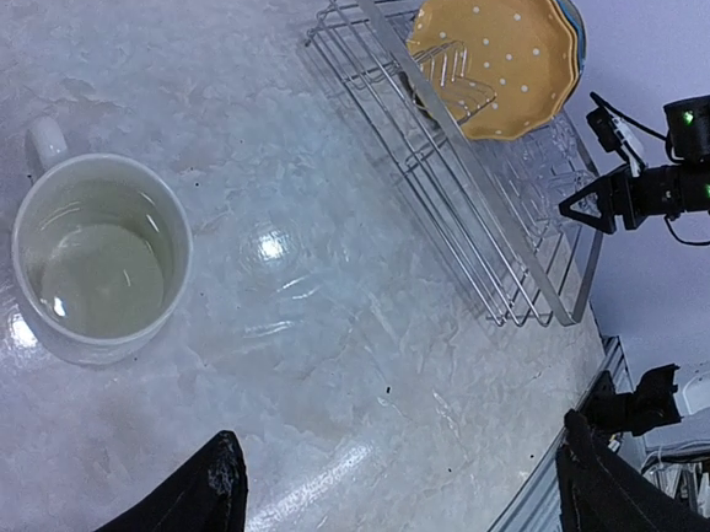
> Which way should the camera pan to bring the cup seen at (102, 246) to the centre of the view, left or right?
left
> For the cup seen at (102, 246) to come late in a sideways sweep across the picture, which side should the sweep start on, right or left?
right
